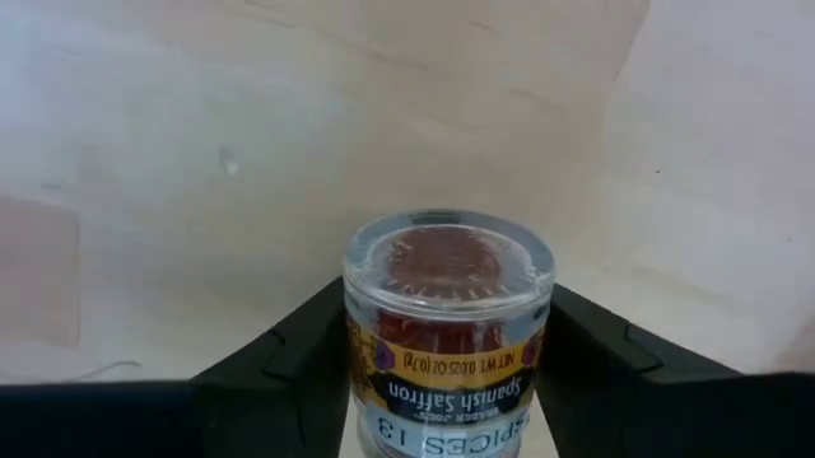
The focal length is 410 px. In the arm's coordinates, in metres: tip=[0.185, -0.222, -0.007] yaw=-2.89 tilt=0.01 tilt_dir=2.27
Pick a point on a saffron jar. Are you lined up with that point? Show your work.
Saffron jar: pixel (448, 331)
Going straight down, the gripper lands at: (444, 296)
Gap right in the image ≈ -0.003 m
Gap up in the image ≈ 0.016 m (as if seen from straight overhead; perspective puts the point's pixel below the landing spot)
Image right, in the arm's axes = (cos(yaw), sin(yaw)) = (cos(-2.89), sin(-2.89)) = (-0.969, -0.249)
Image up, in the arm's axes = (-sin(yaw), cos(yaw)) = (0.249, -0.969)
Move = gap right × image right + gap up × image up = -0.003 × (-0.969, -0.249) + 0.016 × (0.249, -0.969) = (0.007, -0.015) m
Goal = tip + move = (0.185, -0.222) + (0.007, -0.015) = (0.192, -0.237) m
Distance to move = √(0.007² + (-0.015)²) = 0.017 m
Lined up (within 0.02 m)? 0.017 < 0.02, so yes
